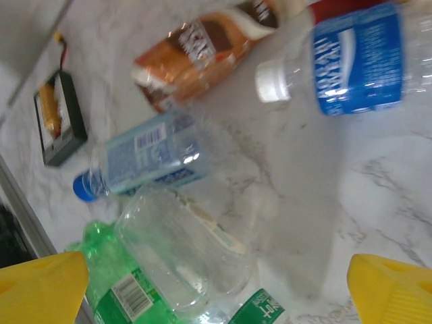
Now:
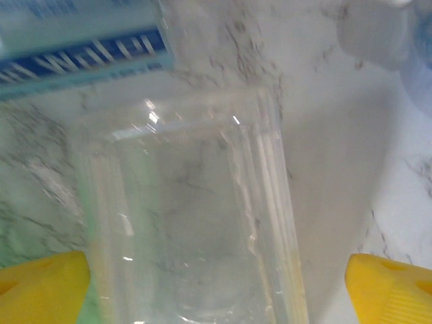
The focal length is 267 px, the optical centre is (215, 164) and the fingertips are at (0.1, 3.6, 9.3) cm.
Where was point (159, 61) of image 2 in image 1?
[196, 176]
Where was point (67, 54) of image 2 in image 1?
[162, 179]
